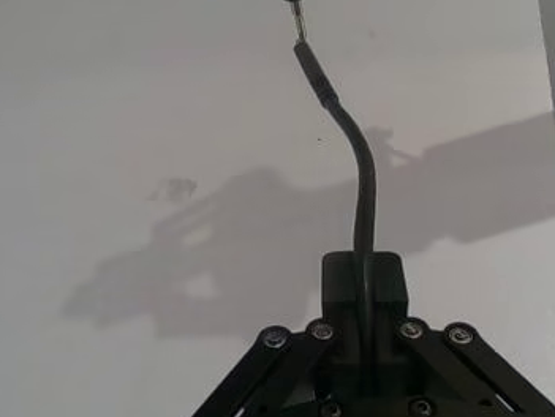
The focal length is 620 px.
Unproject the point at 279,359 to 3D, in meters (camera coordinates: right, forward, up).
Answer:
(0.001, 0.147, -0.036)

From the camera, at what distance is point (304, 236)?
1.128ft

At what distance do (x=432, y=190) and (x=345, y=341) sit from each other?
21.2 cm

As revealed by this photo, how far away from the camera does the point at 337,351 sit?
15.1 cm

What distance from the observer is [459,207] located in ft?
1.11

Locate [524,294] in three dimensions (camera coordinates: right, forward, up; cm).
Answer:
(12.3, 29.8, -4.3)

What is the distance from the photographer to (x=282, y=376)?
143mm

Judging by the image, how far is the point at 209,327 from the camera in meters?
0.32

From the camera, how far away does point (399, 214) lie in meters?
0.34

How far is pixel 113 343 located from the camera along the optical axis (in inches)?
12.83

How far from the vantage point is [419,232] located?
33.2 centimetres

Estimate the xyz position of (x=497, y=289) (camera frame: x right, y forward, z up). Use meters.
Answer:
(0.110, 0.302, -0.041)

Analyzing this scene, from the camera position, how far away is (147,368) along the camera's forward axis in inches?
12.33
